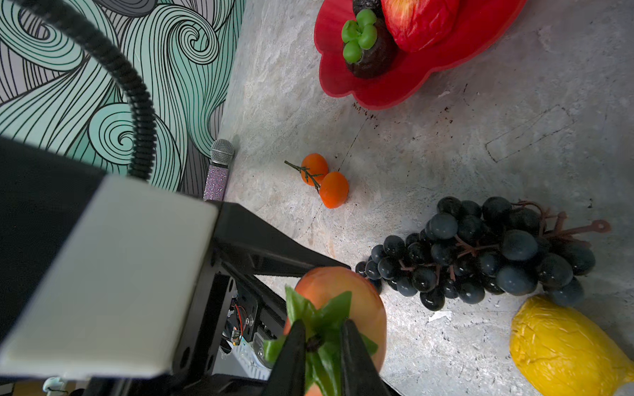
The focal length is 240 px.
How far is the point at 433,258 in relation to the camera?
184 millimetres

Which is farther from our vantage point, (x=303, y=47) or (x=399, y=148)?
(x=303, y=47)

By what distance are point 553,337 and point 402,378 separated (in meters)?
0.146

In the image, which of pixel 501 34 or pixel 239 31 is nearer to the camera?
pixel 501 34

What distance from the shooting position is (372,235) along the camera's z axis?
0.913 feet

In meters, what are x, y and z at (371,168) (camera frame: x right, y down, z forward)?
(0.068, -0.035, 0.293)

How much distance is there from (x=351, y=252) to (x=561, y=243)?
0.621 feet

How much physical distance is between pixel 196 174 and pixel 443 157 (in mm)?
658

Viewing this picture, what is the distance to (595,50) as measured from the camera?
0.556 feet

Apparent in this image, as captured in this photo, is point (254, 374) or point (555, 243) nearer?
point (555, 243)

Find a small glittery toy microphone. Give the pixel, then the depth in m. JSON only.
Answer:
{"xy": [220, 171], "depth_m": 0.543}

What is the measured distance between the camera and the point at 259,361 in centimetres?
38.4

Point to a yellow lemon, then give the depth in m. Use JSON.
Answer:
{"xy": [567, 350], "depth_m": 0.127}

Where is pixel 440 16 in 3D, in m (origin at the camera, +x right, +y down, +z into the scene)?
(0.114, -0.157, 0.217)

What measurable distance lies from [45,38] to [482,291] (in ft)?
2.605

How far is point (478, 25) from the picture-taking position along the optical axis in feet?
0.696

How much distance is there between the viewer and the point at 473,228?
0.558ft

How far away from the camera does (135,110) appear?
2.92 inches

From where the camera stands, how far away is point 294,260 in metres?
0.126
